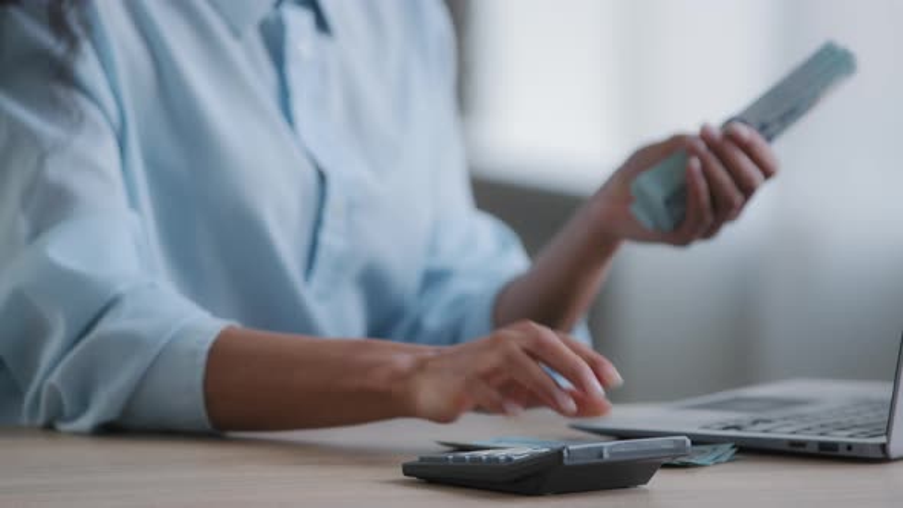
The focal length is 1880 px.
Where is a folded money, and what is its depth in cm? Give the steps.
Position in the image: (759, 117)
Opposite edges: (634, 216), (850, 52)
Size in the image = sqrt((850 - 634)^2 + (216 - 52)^2) = 271 px
Actual size ≈ 16.8 cm
Depth = focal length * actual size / size in the image = 1880 * 16.8 / 271 = 116.5 cm
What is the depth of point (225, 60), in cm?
130.9
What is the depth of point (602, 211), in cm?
135.0
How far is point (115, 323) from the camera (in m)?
1.104
